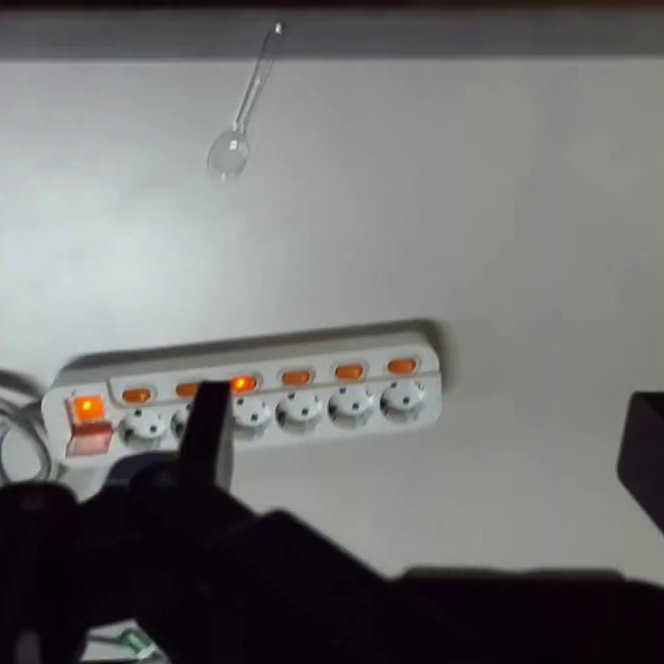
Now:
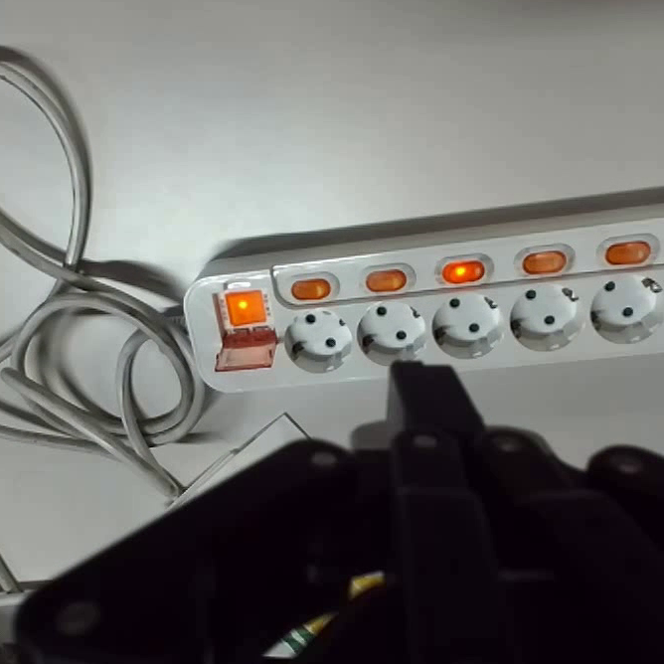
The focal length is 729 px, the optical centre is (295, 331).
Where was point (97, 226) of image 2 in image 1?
out of view
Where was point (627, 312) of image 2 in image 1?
[355, 406]
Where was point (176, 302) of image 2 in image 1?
[36, 400]
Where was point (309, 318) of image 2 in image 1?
[137, 412]
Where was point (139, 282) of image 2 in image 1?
[7, 385]
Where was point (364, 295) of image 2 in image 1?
[175, 398]
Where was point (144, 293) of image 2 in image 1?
[11, 393]
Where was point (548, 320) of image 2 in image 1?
[304, 412]
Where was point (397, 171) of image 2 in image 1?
[198, 309]
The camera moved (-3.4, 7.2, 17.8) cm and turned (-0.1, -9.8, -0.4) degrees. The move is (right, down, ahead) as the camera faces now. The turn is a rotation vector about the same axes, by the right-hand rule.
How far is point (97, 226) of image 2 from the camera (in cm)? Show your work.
Same point in image 1: out of view, so can't triangulate
Depth by eye ≈ 44.9 cm
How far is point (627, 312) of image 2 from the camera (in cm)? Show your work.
Same point in image 1: (355, 406)
Lens distortion: small
Corrected for the turn = (355, 406) rotated by (0.1, 9.8, 0.4) degrees = (483, 408)
Parallax in x = 483 - 627 = -144 px
Pixels from centre = 483 - 295 = 188 px
Depth = (focal length * move right - pixels from centre * move ahead) / parallax = (729 * (-3.4) - 188 * 17.8) / (-144) = (-2478.6 - 3346.4) / (-144) = -5825 / (-144) = 40.5 cm
